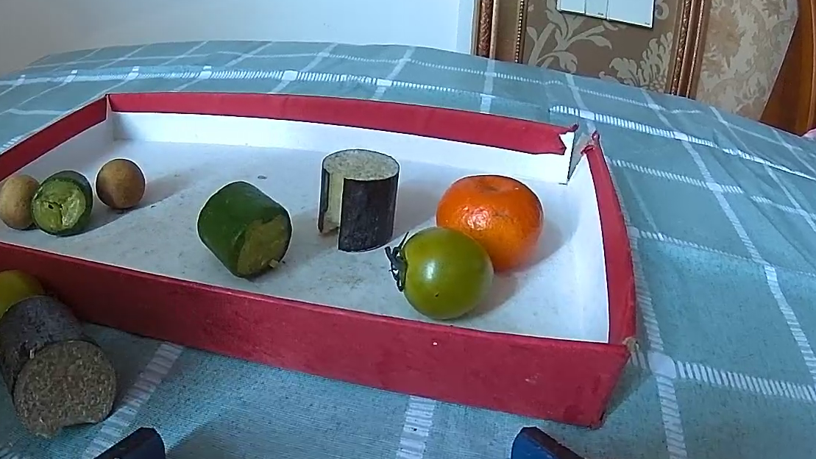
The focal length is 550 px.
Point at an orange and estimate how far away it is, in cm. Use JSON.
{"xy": [497, 210], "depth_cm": 21.1}
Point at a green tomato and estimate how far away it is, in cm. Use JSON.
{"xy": [440, 267], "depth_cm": 18.7}
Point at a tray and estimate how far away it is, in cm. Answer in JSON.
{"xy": [542, 349], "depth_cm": 14.5}
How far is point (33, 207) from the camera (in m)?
0.237
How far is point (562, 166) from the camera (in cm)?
28.9
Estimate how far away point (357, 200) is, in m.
0.226
